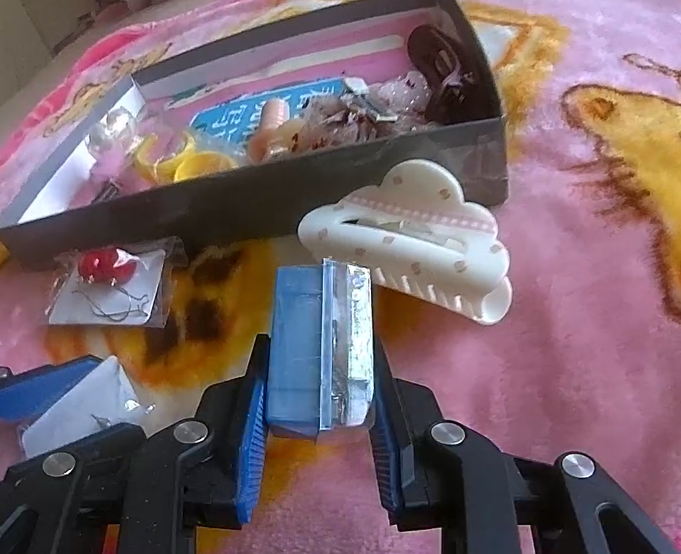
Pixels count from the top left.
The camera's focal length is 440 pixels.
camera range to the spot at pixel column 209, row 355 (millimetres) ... 168
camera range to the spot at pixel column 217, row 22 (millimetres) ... 524
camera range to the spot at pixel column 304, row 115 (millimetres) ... 205
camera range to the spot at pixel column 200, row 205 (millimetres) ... 179
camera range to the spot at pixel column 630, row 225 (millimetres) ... 136
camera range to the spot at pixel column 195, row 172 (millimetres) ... 219
